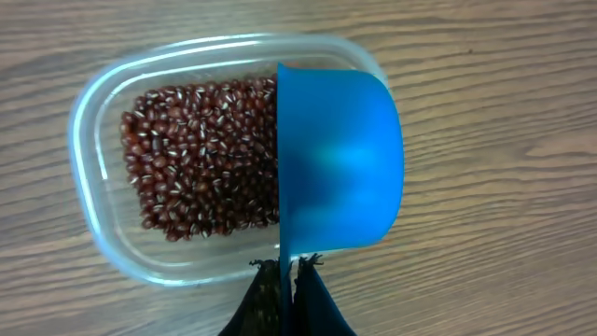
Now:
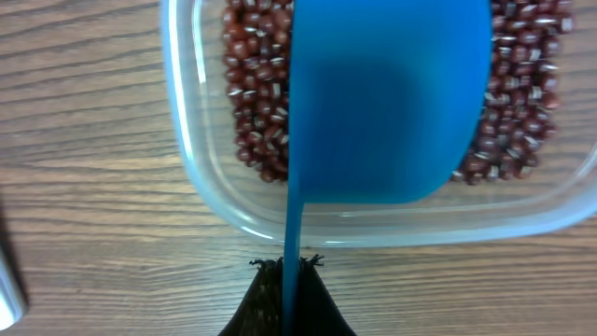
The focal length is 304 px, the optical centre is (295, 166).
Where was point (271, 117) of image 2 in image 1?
[170, 192]
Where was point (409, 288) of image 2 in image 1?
hidden
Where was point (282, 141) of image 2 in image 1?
[181, 209]
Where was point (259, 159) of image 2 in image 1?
[163, 224]
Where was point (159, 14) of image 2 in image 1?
[67, 121]
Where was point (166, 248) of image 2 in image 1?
[89, 318]
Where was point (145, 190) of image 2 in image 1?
[64, 268]
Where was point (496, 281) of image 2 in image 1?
[375, 287]
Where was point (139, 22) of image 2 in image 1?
[50, 129]
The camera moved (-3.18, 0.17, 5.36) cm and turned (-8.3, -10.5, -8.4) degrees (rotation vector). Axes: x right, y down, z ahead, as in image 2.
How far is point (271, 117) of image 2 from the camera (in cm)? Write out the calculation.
Match in image 1: (170, 192)
Lens distortion: small
With the camera's turn undone = (170, 192) rotated by (8.3, 10.5, 8.4) degrees = (232, 134)
Shift in x = 232 - 271 = -39 px
Pixels from centre = 232 - 295 = -63 px
Depth = (focal length × move right - pixels from centre × move ahead) / shift = (304 × (-3.18) - (-63) × 5.36) / (-39) = (-966.72 - (-337.68)) / (-39) = -629.04 / (-39) = 16.1 cm
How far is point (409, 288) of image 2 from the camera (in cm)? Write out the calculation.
Match in image 1: hidden, so can't triangulate
Depth by eye ≈ 19.8 cm
